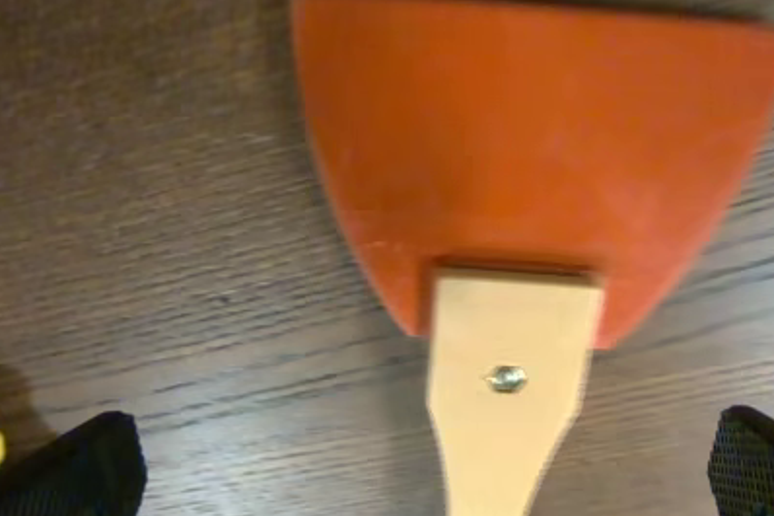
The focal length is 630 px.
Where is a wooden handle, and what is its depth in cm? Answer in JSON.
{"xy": [514, 316], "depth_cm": 13.6}
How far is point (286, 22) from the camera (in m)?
0.13
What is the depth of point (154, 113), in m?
0.14
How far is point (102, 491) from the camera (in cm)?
8.4
